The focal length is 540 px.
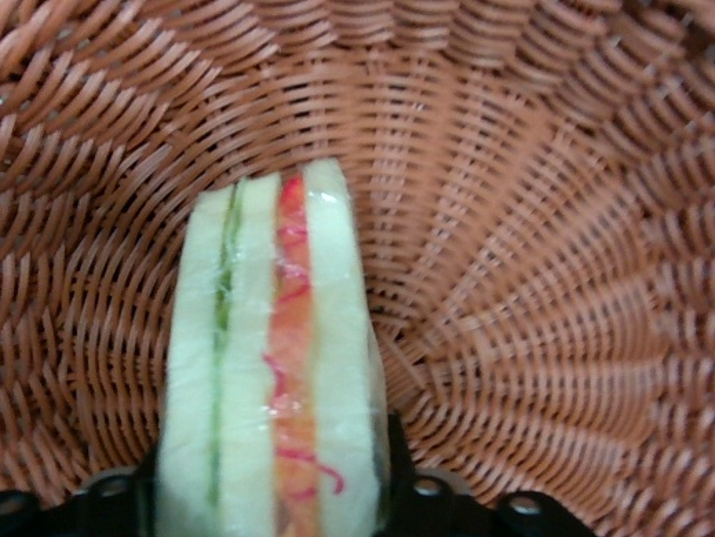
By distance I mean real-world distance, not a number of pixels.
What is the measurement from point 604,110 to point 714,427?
114 mm

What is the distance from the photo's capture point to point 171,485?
0.114m

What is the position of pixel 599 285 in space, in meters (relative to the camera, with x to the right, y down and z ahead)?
(0.084, 0.006, 0.189)

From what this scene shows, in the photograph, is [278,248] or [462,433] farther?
[462,433]

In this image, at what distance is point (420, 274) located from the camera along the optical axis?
0.184 meters

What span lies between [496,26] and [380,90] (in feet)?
0.126

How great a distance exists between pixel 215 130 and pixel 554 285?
0.411 feet

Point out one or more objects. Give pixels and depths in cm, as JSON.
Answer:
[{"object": "basket", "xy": [546, 205], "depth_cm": 18.1}, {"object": "sandwich", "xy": [270, 398], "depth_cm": 11.8}]

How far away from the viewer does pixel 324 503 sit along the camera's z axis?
111 mm

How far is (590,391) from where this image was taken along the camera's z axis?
197mm

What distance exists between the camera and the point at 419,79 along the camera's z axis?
173 mm

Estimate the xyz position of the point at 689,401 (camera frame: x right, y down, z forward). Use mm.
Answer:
(116, 47, 193)

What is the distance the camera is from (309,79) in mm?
168

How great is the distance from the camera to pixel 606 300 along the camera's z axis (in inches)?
7.51

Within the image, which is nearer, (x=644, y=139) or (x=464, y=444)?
(x=644, y=139)

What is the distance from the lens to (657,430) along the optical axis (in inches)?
7.87

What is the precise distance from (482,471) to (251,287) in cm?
12.2
